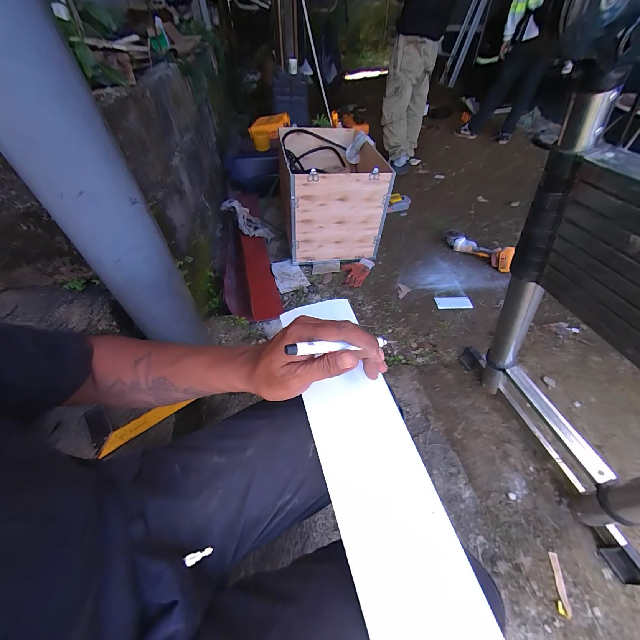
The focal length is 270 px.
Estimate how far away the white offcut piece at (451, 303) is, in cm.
130.2
